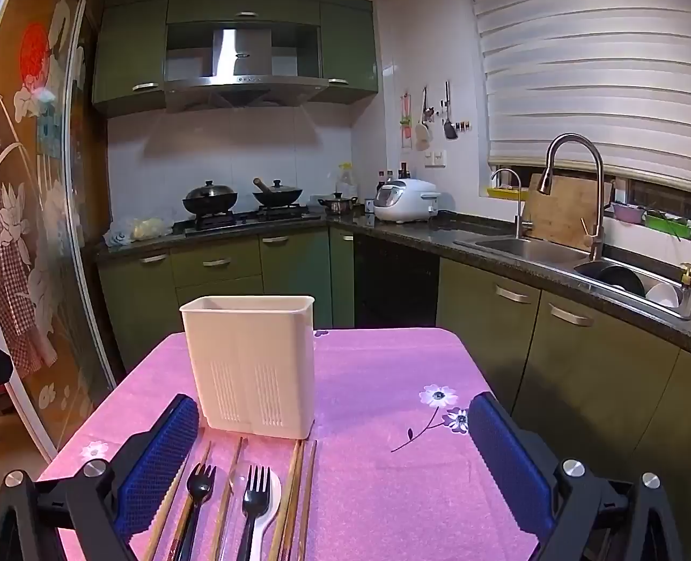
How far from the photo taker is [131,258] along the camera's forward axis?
1398 millimetres

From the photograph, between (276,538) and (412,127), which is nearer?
(276,538)

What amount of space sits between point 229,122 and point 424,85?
126.9cm

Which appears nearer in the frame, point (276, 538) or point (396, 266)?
point (276, 538)

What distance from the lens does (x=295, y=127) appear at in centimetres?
217.7

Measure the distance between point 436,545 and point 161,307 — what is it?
1.68 m

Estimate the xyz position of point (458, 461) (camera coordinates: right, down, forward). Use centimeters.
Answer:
(12.7, 19.5, 31.0)

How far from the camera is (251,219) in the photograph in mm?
1856

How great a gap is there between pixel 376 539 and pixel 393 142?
213.4cm

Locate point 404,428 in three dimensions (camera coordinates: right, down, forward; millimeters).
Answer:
(74, 178, 370)

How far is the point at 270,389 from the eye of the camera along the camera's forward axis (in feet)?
1.09

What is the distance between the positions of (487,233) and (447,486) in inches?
49.75

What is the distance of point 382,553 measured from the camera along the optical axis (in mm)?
208

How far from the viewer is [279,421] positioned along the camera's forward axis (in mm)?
344

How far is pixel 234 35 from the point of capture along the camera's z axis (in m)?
1.53

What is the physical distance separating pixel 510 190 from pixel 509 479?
1574 mm

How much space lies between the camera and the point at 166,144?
1798 mm

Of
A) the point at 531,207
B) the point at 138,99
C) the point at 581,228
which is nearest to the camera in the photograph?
the point at 581,228

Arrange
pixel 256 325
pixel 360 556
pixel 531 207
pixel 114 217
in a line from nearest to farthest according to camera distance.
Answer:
pixel 360 556 → pixel 256 325 → pixel 531 207 → pixel 114 217

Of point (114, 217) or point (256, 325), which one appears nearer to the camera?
point (256, 325)

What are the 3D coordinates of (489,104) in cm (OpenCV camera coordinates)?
(74.9, -92.8, 142.9)

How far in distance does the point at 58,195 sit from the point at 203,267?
83.8cm

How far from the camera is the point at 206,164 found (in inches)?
76.88
